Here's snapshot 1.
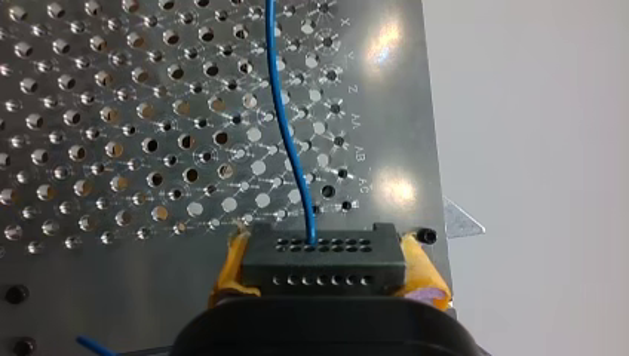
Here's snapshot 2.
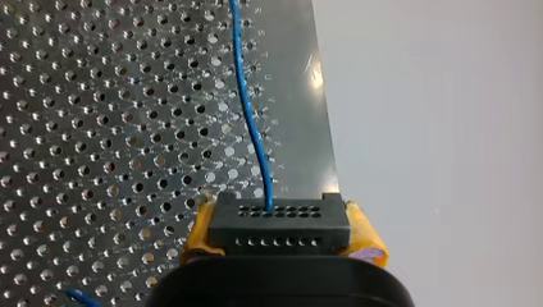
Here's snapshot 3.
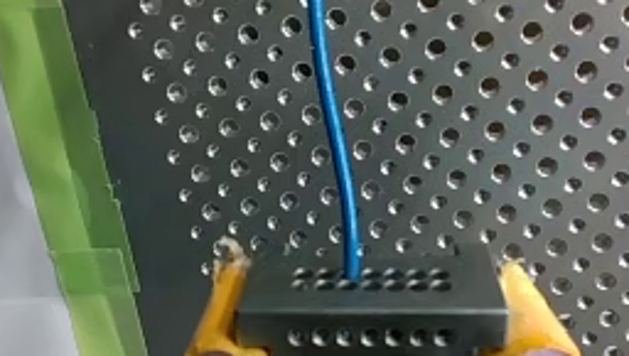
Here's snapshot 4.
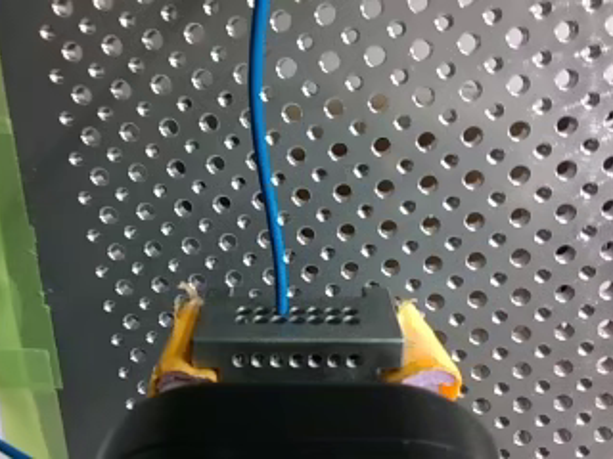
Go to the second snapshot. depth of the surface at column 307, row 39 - 0.346 m
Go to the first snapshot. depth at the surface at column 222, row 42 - 0.262 m
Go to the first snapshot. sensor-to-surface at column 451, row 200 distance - 0.301 m
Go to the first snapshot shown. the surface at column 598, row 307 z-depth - 0.320 m
